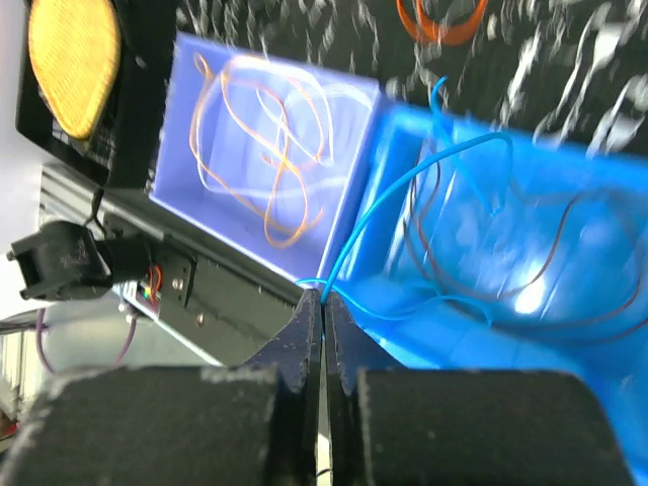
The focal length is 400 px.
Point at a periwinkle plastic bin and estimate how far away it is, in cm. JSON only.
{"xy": [241, 161], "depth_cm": 44.5}
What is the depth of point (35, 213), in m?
0.71
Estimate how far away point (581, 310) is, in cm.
29.1
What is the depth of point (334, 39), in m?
0.38
